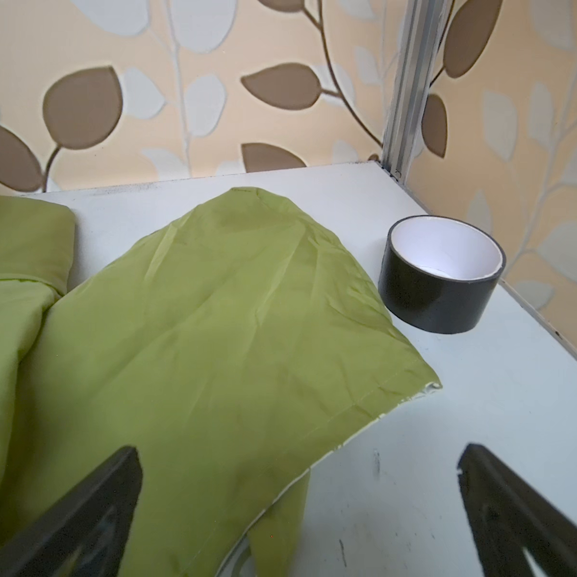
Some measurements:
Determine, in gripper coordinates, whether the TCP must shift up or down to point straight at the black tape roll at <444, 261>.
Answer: The gripper should go down.
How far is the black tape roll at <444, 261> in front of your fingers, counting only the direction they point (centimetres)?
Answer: 19.1 cm ahead.
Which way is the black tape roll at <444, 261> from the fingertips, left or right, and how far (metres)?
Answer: About 0.126 m to the right, I think.
